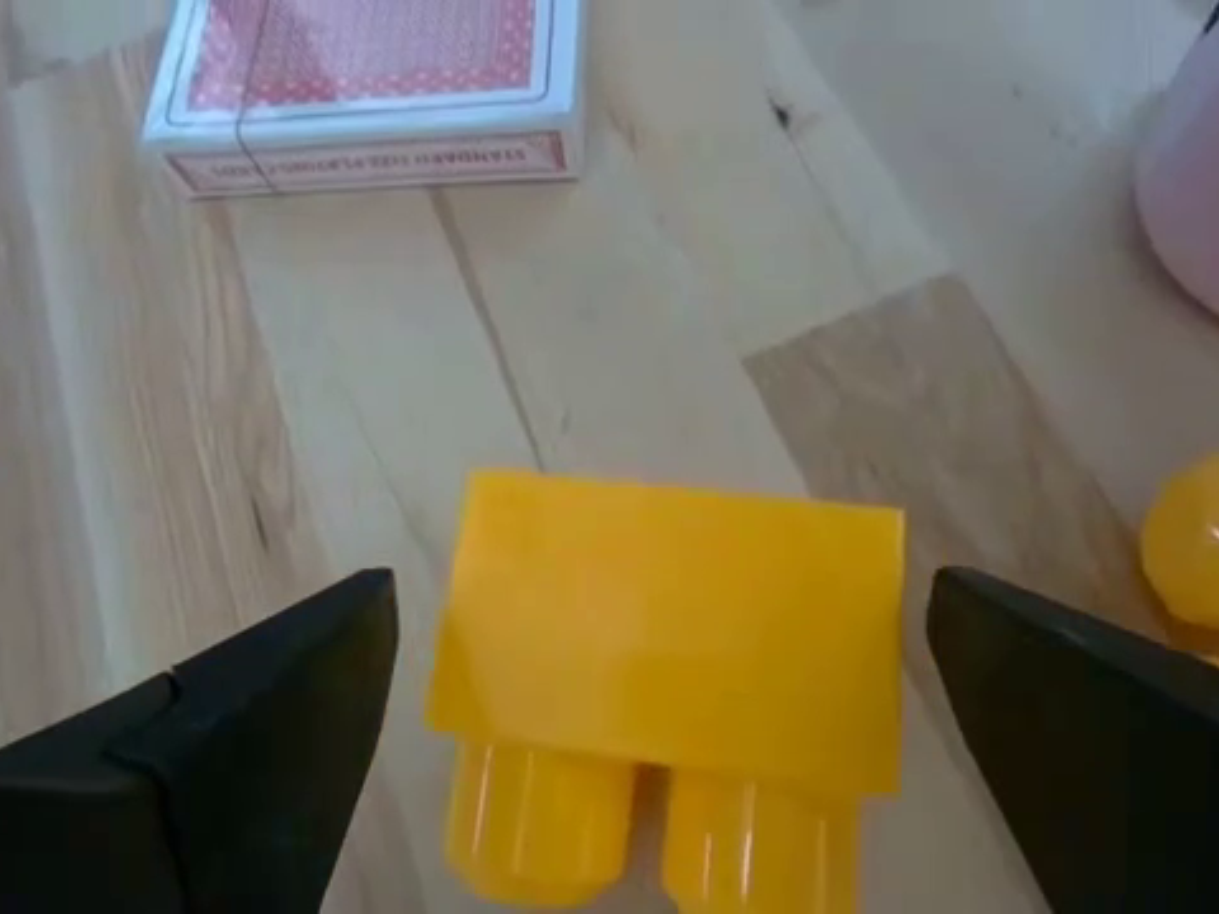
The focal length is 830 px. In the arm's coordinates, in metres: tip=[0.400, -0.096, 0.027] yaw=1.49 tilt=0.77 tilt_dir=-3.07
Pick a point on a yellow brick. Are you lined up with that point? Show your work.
Yellow brick: at (669, 663)
Going straight down, the gripper lands at: (679, 611)
Gap right in the image: about -0.002 m
Gap up in the image: about -0.006 m
Image right, in the arm's axes = (cos(yaw), sin(yaw)) = (cos(1.49), sin(1.49)) = (0.081, 0.997)
Image up, in the arm's axes = (-sin(yaw), cos(yaw)) = (-0.997, 0.081)
Move = gap right * image right + gap up * image up = -0.002 * (0.081, 0.997) + (-0.006) * (-0.997, 0.081) = (0.006, -0.002) m
Target = tip + move = (0.400, -0.096) + (0.006, -0.002) = (0.406, -0.098) m
Distance to move = sqrt(0.006^2 + (-0.002)^2) = 0.006 m
Lined up (within 0.02 m)? 0.006 < 0.02, so yes
